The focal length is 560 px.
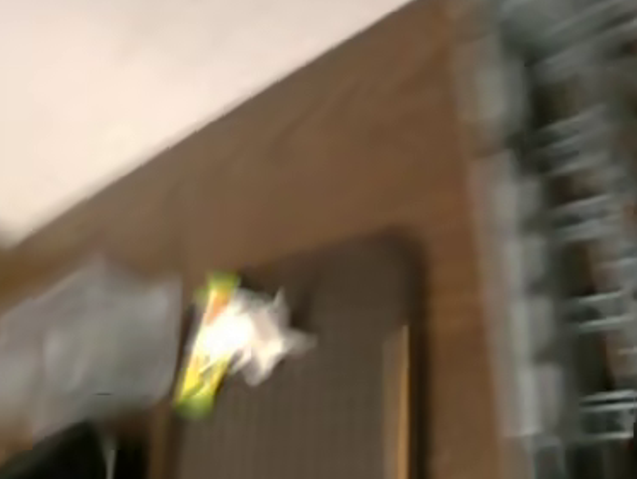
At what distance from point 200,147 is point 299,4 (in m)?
0.253

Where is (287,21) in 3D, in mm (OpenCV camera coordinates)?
(-32, -235, 611)

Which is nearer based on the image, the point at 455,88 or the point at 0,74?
the point at 455,88

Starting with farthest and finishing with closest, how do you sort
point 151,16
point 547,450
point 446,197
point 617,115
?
point 151,16 → point 446,197 → point 617,115 → point 547,450

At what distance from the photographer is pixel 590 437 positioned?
290mm

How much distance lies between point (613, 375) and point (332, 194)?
31.6cm

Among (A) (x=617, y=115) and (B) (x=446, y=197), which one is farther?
(B) (x=446, y=197)

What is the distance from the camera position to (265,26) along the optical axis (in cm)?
61.9

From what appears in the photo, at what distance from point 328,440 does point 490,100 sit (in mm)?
292

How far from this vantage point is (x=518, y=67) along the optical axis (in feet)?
1.248

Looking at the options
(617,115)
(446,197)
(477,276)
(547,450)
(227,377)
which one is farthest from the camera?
(227,377)

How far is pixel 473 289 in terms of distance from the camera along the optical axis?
41.4 centimetres

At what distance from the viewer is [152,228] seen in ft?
2.536

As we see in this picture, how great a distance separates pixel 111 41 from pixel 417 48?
1.165 feet

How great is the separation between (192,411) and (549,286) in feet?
1.332

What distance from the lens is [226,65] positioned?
0.679 meters

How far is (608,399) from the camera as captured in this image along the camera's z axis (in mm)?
310

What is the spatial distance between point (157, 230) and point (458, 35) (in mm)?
459

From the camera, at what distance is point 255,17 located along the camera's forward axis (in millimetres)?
611

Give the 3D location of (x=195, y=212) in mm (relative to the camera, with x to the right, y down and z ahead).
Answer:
(-153, -33, 714)

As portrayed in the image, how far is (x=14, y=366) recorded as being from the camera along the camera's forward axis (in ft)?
2.485

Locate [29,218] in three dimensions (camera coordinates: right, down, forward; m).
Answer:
(-0.543, -0.039, 1.084)
